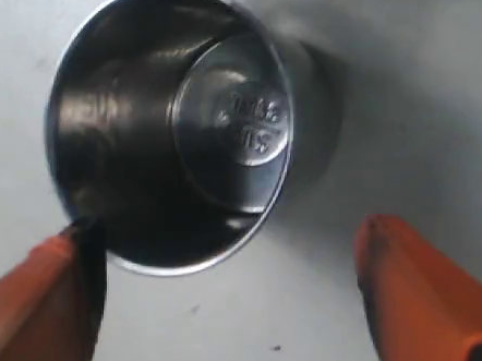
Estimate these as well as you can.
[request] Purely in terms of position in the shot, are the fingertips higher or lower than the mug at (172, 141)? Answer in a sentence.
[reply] The fingertips are lower in the shot.
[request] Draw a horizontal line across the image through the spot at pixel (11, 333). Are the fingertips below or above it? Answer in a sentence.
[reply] The fingertips appear above the spot at pixel (11, 333) in the image.
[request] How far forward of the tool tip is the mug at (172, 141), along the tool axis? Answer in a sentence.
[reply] The mug at (172, 141) is 0.103m ahead.
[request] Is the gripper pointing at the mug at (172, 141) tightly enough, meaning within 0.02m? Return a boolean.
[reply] False
